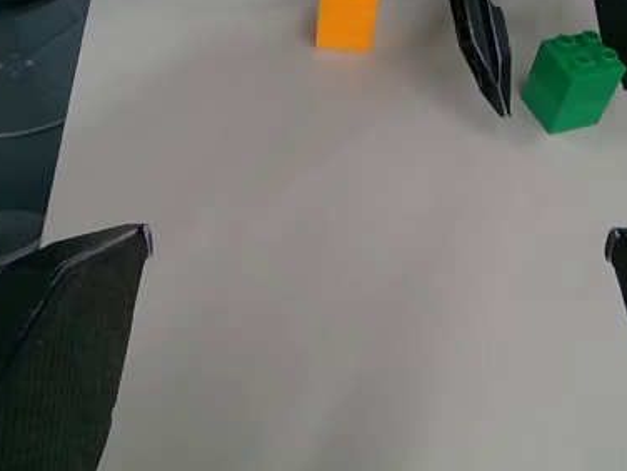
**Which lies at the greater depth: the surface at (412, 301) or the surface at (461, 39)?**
surface at (461, 39)

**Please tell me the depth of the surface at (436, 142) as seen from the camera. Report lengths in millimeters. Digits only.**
314

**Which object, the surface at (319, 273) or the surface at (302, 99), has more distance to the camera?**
surface at (302, 99)

